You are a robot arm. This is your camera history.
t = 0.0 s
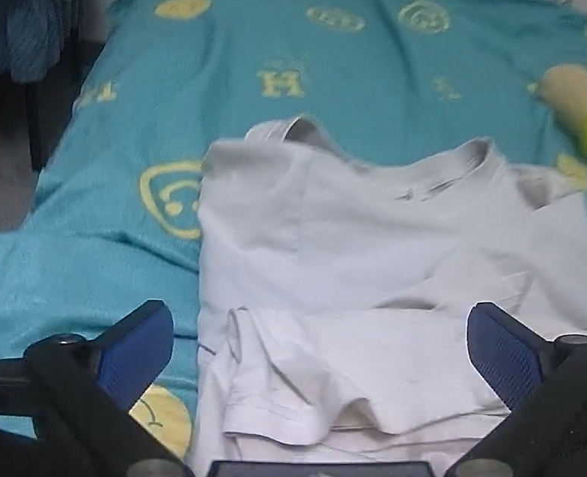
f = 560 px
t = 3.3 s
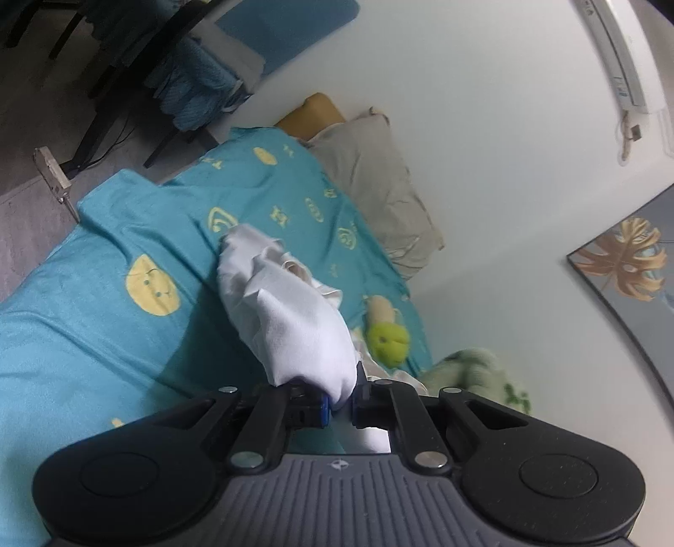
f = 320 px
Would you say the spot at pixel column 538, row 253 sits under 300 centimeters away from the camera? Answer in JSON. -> {"estimate": true}
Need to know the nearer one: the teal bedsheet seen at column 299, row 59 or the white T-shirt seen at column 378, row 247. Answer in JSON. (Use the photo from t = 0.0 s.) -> {"estimate": "white T-shirt"}
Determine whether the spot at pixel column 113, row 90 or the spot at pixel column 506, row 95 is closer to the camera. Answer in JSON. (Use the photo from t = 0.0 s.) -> {"estimate": "spot at pixel column 113, row 90"}
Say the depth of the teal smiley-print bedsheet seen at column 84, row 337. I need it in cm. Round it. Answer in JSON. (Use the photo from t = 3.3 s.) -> {"estimate_cm": 21}
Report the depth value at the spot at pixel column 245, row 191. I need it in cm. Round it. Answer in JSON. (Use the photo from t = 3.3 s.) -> {"estimate_cm": 55}
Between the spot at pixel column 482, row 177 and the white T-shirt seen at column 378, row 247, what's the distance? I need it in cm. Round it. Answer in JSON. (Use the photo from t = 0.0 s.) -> {"estimate_cm": 14}
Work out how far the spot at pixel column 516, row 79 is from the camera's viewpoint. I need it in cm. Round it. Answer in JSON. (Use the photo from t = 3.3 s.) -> {"estimate_cm": 100}
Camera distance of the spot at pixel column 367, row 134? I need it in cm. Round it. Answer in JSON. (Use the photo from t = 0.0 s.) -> {"estimate_cm": 51}
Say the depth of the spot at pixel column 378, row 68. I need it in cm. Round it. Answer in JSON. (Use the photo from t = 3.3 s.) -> {"estimate_cm": 106}
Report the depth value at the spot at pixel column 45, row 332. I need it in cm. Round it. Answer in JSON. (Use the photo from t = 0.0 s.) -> {"estimate_cm": 29}
